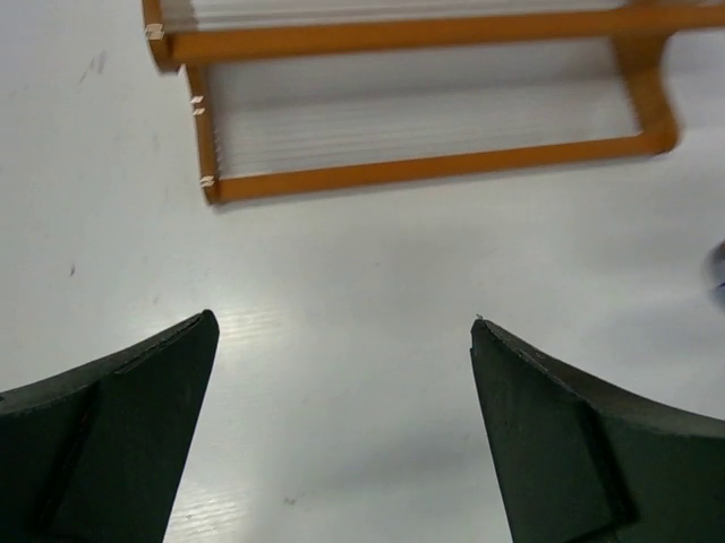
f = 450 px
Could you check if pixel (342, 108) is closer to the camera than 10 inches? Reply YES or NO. NO
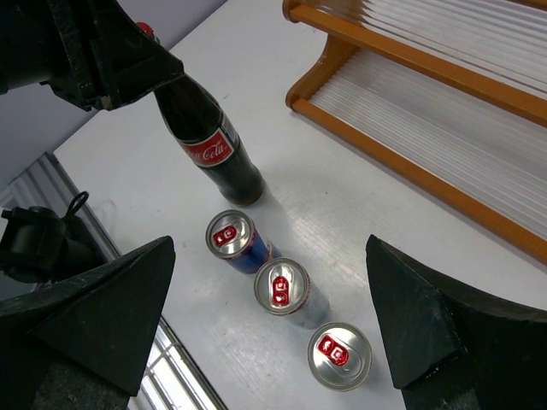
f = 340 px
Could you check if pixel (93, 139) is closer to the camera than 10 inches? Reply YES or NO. NO
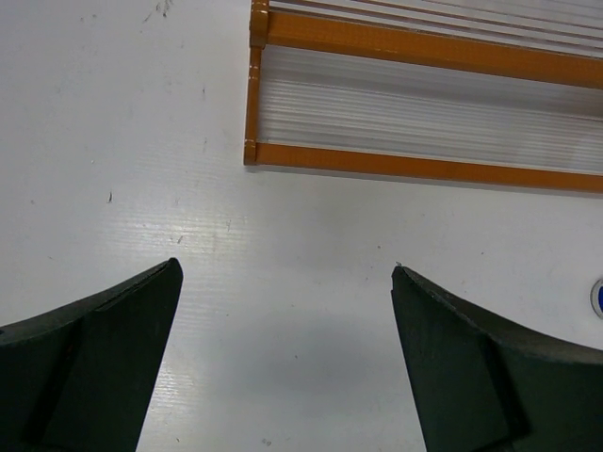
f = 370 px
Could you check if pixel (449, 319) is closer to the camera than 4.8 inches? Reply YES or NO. YES
